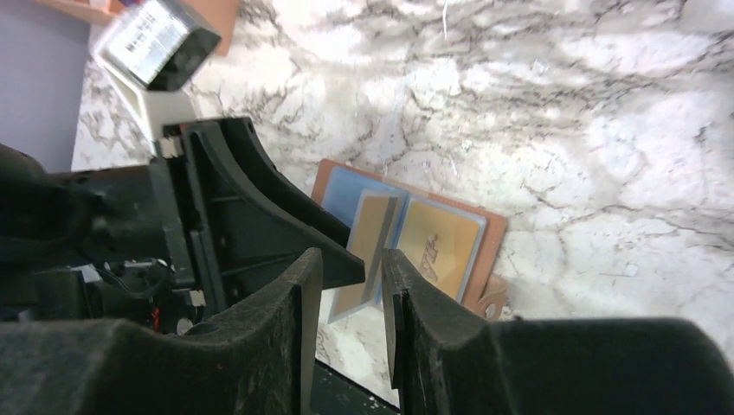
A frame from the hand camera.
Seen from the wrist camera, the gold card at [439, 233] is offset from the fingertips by 5.9 cm right.
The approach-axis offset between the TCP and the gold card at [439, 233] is 8.1 cm.
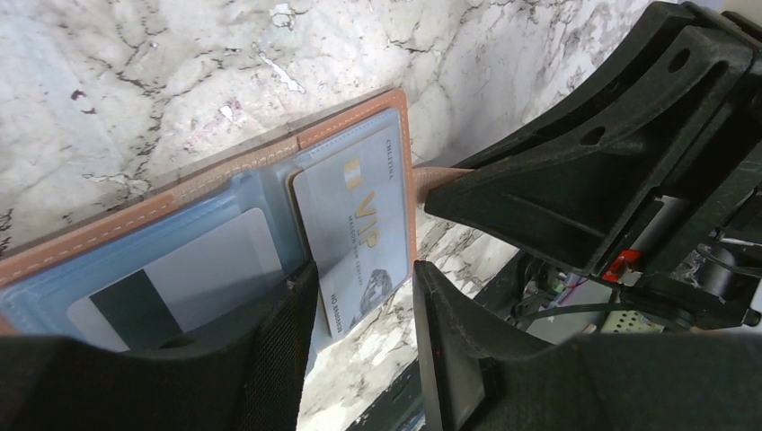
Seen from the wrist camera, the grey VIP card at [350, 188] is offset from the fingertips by 0.6 cm left.
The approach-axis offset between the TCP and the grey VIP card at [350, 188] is 2.7 cm.
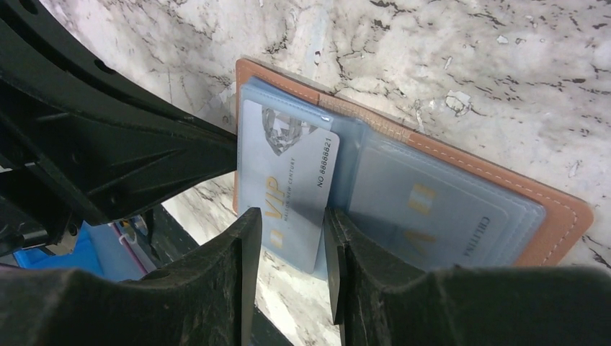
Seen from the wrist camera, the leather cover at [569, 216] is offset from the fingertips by 8.6 cm right.
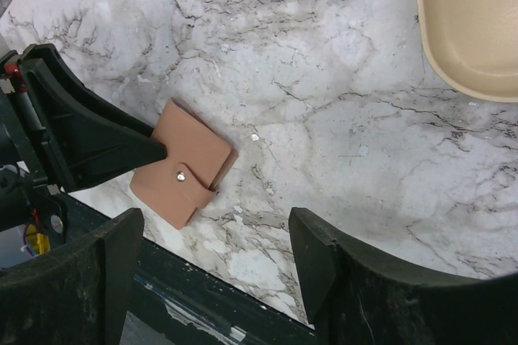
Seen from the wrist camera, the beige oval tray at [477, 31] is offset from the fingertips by 13.8 cm right.
